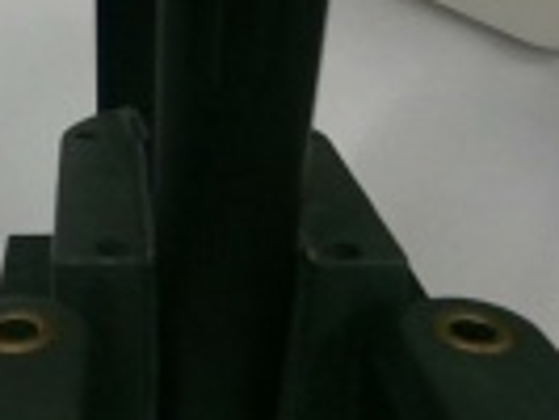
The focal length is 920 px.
The camera depth at pixel (x=493, y=195) is 28 cm.
Pixel (x=111, y=149) appears at a camera distance of 10 cm.
The front-to-back separation from pixel (x=540, y=396) back to pixel (x=48, y=212) is 16 cm.
The distance of pixel (x=296, y=325) from pixel (x=111, y=149) is about 3 cm.
